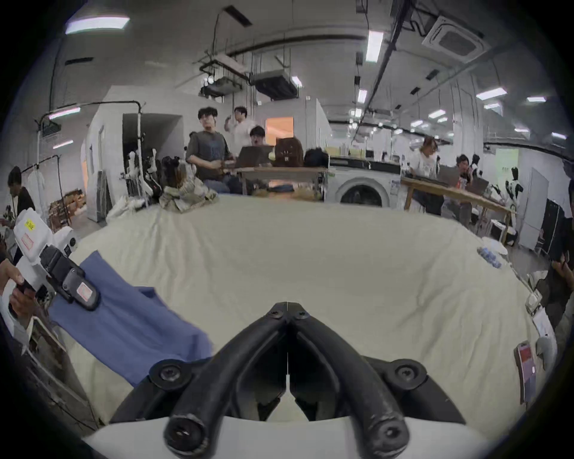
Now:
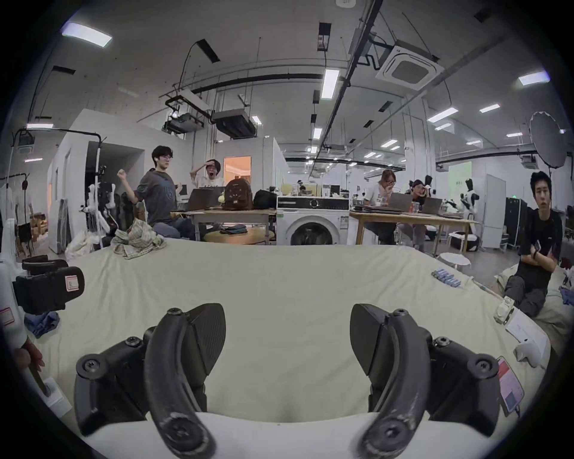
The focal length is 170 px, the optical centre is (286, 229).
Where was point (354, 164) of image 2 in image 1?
[400, 132]
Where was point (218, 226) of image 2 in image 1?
[265, 184]
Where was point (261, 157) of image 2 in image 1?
[303, 119]
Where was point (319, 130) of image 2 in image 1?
[364, 92]
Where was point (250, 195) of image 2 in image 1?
[301, 152]
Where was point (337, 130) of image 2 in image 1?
[382, 93]
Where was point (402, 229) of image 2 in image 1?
[448, 205]
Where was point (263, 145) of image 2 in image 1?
[305, 106]
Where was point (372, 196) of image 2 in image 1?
[418, 165]
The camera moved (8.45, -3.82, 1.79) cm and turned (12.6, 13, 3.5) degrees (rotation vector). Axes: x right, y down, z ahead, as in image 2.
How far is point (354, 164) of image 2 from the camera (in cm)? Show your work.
Same point in image 1: (400, 132)
Lens distortion: too large to triangulate
Depth ~ 721.7 cm
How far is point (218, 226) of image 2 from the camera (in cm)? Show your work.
Same point in image 1: (265, 184)
Lens distortion: small
With the camera's turn undone = (265, 184) rotated by (-12.6, -13, -3.5) degrees = (224, 224)
Parallax in x = 224 - 218 = 6 px, too small to triangulate
Depth ~ 203.6 cm
